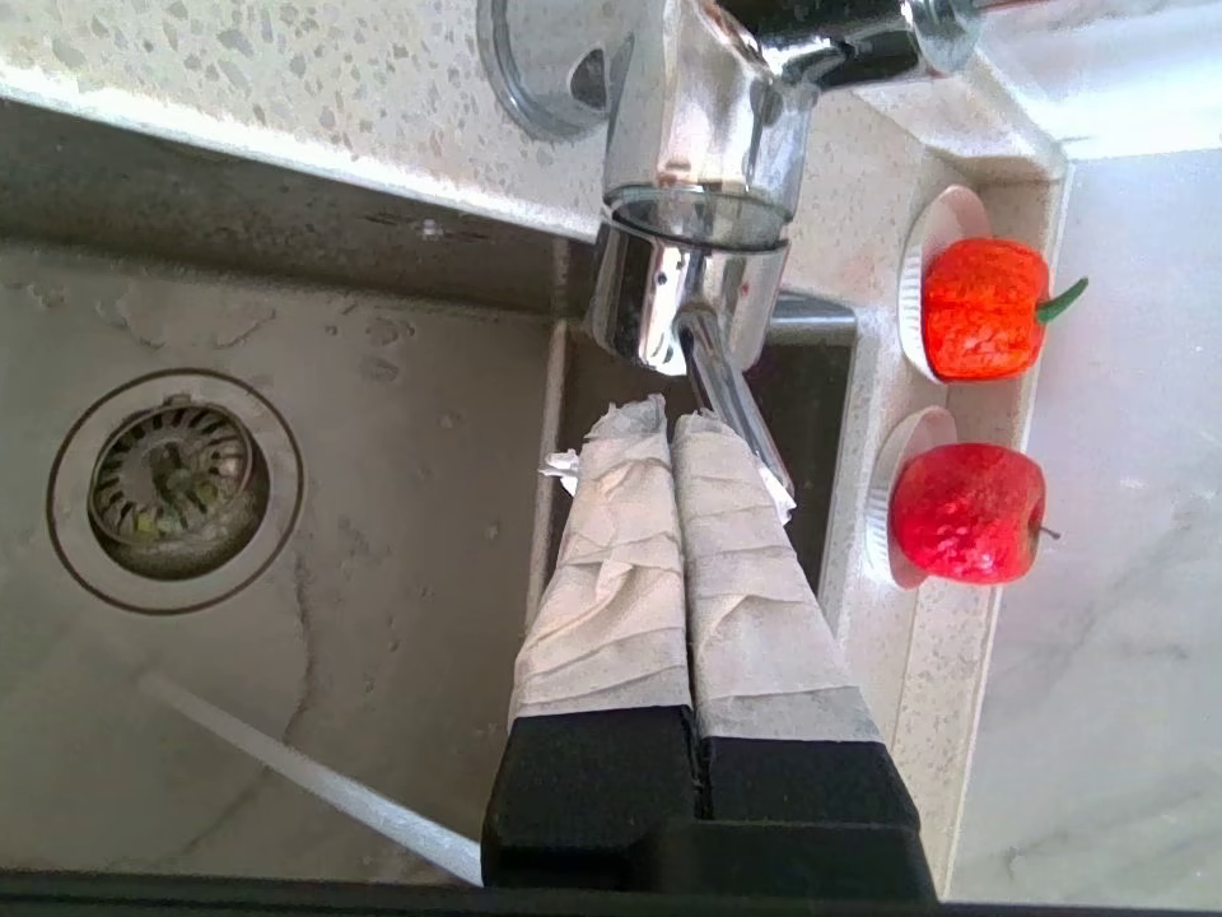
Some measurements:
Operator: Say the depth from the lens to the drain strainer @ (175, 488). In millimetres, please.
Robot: It's about 374 millimetres away.
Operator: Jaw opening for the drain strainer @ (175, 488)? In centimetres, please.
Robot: Looks like 10.9 centimetres.
